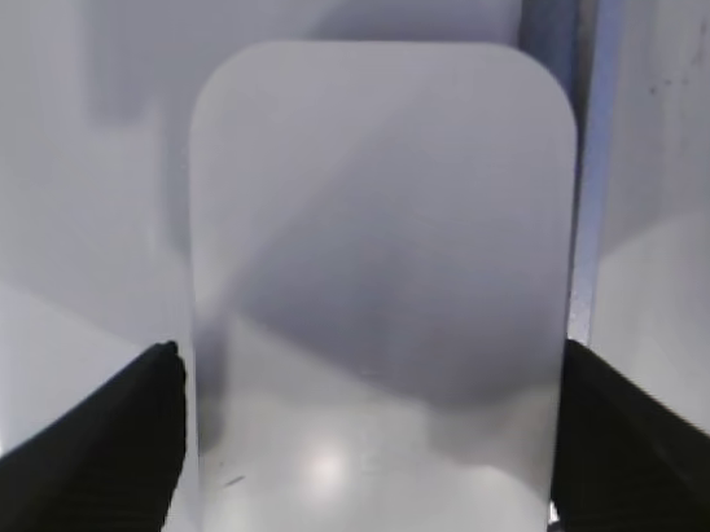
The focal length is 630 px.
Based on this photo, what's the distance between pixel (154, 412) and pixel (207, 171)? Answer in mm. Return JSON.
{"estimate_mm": 40}
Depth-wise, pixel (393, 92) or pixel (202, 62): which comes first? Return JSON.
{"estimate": "pixel (393, 92)"}
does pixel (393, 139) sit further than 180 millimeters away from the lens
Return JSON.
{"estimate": false}
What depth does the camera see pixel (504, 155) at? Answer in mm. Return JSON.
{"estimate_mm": 102}
